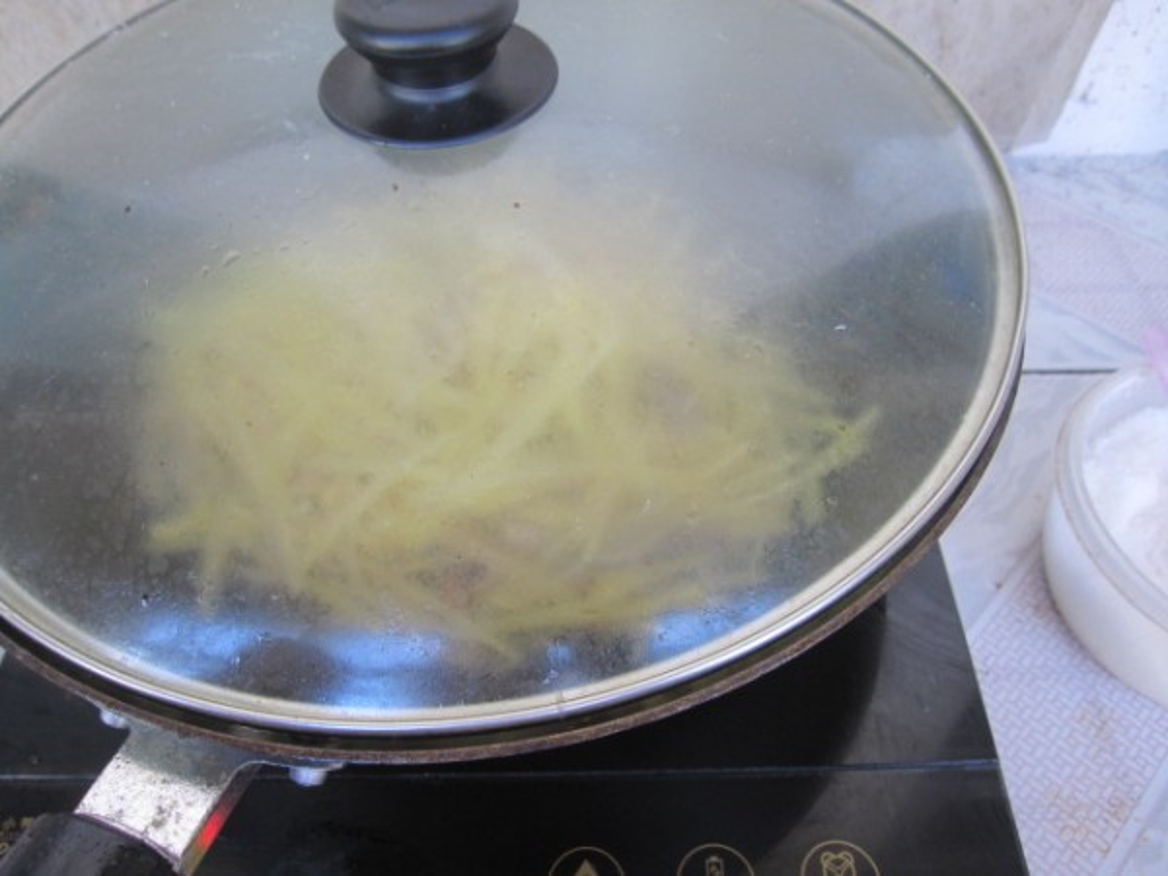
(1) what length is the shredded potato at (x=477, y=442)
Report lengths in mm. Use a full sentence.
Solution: The object referred to as the shredded potato at (x=477, y=442) is roughly 210mm long.
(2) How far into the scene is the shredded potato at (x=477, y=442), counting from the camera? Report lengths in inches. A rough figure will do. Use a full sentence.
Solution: The shredded potato at (x=477, y=442) appears at a camera distance of 17in.
